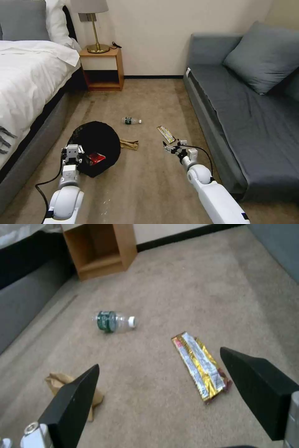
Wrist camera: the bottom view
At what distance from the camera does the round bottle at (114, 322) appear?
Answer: 57.6 centimetres
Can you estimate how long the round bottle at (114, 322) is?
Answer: 15.1 centimetres
